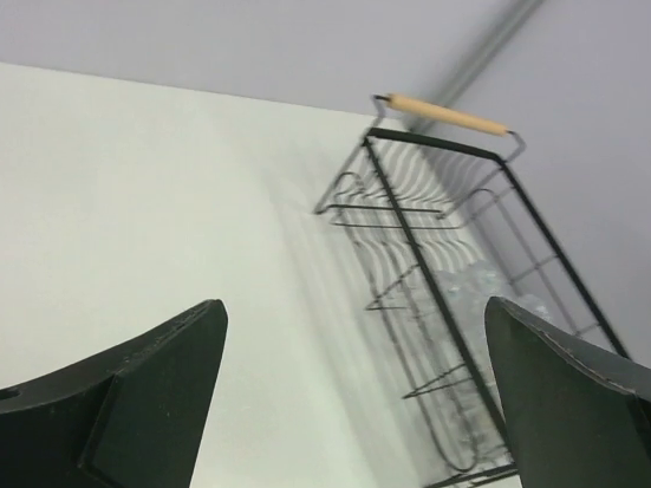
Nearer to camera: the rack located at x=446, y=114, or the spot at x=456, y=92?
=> The rack located at x=446, y=114 is nearer the lens.
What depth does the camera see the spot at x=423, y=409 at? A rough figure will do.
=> Estimated at 22 in.
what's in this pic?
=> A wrist camera view of a black wire rack with a wooden handle on a mostly bare white surface, with the dark gripper fingers in front.
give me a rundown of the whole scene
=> A black wire rack with a wooden handle is on the right of a white surface, with some clear crinkly plastic inside it. The rest of the surface is empty, and plain grey walls are behind and to the right. Two dark gripper fingers show at the bottom corners.
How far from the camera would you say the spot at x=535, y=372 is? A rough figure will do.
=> Somewhere near 4 in.
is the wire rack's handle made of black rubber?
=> No, the grip on the handle is light wood.
